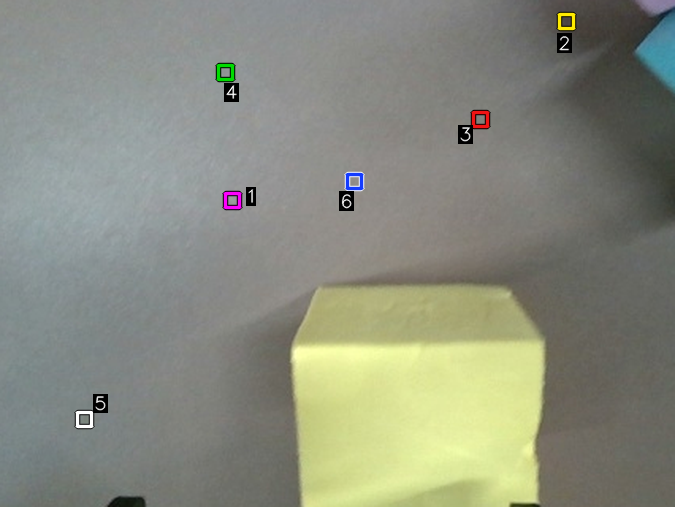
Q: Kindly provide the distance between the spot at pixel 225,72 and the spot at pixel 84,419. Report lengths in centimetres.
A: 13.5 cm
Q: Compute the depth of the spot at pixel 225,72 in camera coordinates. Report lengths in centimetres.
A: 19.8 cm
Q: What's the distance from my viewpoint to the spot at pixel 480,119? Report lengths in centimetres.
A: 19.3 cm
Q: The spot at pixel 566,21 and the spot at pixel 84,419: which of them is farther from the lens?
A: the spot at pixel 84,419
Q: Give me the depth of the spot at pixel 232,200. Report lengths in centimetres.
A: 20.6 cm
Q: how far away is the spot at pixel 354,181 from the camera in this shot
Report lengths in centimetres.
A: 20.1 cm
